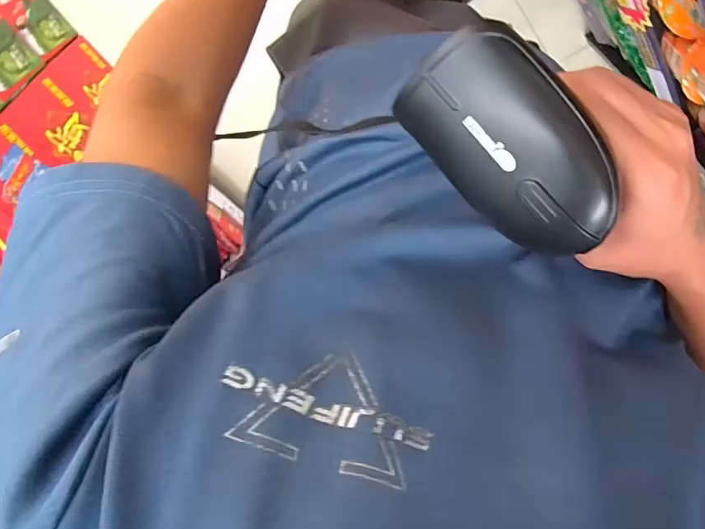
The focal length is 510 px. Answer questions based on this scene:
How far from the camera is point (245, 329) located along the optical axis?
0.175 meters

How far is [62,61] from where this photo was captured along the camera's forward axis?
994mm

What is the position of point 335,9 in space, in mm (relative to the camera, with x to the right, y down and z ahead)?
(-29, -250, 463)

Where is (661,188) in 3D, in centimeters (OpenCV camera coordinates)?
(13.0, -3.2, 18.6)

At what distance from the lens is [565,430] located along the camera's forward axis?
17.7 cm

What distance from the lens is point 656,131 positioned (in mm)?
185

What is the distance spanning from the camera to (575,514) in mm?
150

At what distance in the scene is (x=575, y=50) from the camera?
1.090 metres

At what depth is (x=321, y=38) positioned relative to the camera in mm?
451

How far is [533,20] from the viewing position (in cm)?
106.7

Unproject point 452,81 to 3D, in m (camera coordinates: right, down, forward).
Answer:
(0.036, -0.071, 0.184)

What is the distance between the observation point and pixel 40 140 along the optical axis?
919 mm
